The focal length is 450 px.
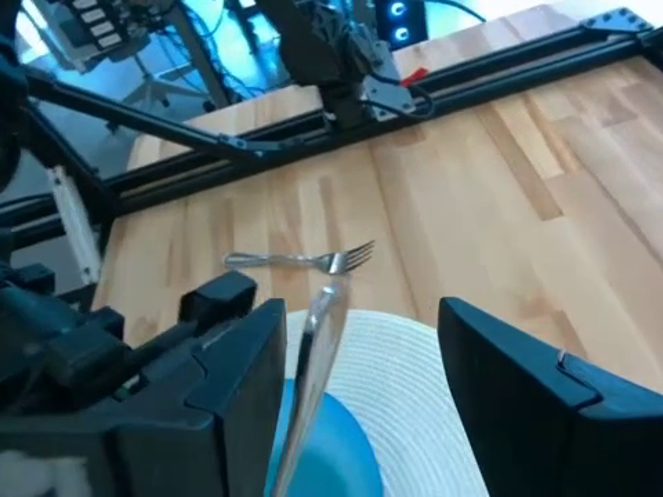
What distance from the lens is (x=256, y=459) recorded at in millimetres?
79

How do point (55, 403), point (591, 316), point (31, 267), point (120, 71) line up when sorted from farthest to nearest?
point (120, 71) → point (591, 316) → point (31, 267) → point (55, 403)

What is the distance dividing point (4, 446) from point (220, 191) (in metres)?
0.59

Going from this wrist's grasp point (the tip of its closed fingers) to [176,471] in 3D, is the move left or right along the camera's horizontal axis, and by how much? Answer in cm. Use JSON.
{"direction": "left", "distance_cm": 2.5}

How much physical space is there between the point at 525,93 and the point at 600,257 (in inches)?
9.95

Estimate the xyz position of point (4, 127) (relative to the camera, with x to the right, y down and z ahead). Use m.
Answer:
(-0.134, -0.050, 0.183)

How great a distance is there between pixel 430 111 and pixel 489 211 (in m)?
0.17

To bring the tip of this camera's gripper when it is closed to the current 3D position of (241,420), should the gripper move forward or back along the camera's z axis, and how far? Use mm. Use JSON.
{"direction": "back", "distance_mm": 42}

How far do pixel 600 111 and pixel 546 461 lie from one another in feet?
1.80

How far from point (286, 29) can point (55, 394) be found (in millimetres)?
424

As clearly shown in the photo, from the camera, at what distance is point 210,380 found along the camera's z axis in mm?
67

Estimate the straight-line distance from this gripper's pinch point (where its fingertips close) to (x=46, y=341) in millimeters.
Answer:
107

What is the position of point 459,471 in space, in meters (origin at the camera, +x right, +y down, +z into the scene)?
(0.094, 0.163, 0.329)

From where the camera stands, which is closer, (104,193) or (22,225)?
(104,193)

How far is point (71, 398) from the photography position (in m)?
0.13

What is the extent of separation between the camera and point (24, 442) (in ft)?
0.11

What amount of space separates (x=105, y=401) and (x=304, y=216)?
0.40m

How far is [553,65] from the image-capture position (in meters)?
0.55

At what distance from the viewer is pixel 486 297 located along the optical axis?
16.03 inches

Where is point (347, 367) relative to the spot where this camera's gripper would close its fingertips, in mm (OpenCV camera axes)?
(4, 88, 291)

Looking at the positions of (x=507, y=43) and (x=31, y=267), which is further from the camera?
(x=507, y=43)

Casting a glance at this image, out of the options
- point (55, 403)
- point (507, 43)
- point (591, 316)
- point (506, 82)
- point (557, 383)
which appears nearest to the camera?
point (557, 383)

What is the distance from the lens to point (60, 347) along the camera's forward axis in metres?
0.14

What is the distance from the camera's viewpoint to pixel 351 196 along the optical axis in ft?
1.74

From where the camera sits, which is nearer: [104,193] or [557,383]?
[557,383]

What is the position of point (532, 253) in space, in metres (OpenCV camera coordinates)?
(0.188, 0.004, 0.422)

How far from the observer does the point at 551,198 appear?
45.3 centimetres
